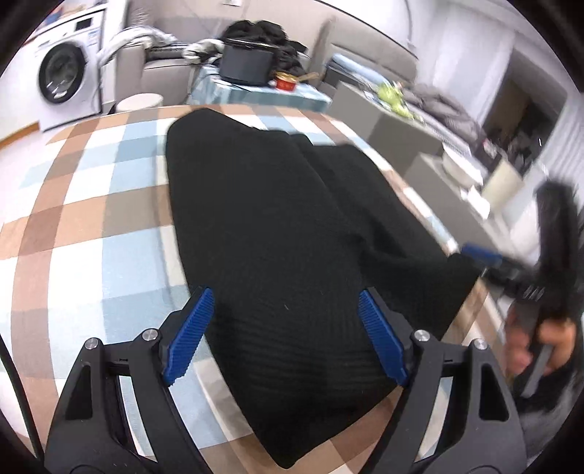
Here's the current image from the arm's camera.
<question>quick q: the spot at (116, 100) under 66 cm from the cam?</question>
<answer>No.</answer>
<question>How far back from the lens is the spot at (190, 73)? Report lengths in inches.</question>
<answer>The spot at (190, 73) sits about 43.5 in away.</answer>
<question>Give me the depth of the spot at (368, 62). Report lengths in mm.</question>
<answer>It's 2194 mm away.</answer>
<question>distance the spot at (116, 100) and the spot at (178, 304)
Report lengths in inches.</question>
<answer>Close to 63.5 in.</answer>
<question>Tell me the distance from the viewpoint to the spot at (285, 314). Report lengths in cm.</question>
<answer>The depth is 16.1 cm.</answer>
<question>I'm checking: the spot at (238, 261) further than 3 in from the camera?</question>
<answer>Yes.</answer>
